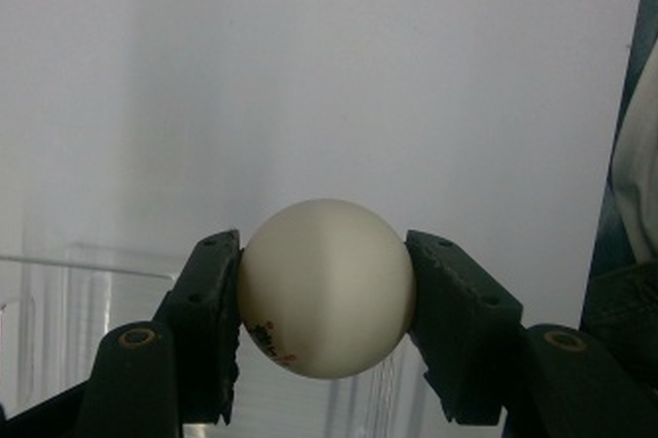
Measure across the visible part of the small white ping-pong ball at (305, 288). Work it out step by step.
Real size ≈ 3.3 cm
Opposite edges: (238, 288), (413, 288)
Apparent size = 413 - 238 = 175 px
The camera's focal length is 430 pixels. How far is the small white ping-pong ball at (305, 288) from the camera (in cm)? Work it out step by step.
Depth = focal length * real size / apparent size = 430 * 3.3 / 175 = 8.1 cm
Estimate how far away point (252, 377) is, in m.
0.335
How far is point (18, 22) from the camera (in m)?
0.334
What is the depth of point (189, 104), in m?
0.318
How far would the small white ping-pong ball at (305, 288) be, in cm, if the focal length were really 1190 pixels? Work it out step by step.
Depth = focal length * real size / apparent size = 1190 * 3.3 / 175 = 22.4 cm
